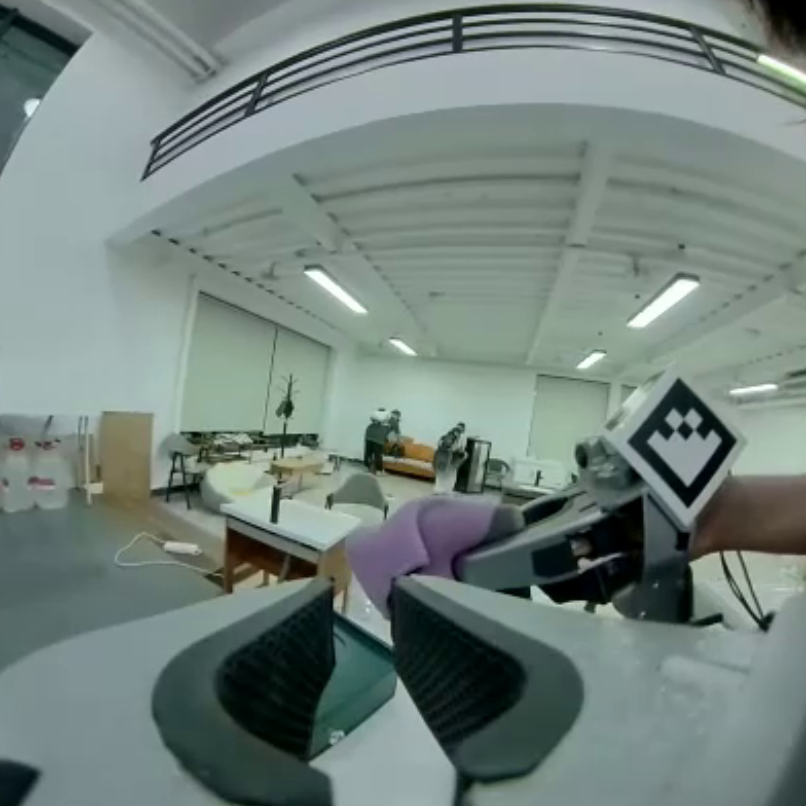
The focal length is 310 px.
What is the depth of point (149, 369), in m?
2.942
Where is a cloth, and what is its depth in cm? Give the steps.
Pixel: (410, 541)
Endpoints: (358, 581), (489, 499)
Size in the image = √((489 − 358)² + (581 − 499)²) = 155 px
Real size ≈ 10.5 cm
Depth = focal length × real size ÷ size in the image = 310 × 10.5 ÷ 155 = 21.0 cm
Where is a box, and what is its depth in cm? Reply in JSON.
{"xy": [360, 673], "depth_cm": 31.6}
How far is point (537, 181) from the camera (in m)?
1.487
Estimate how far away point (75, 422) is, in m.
2.039
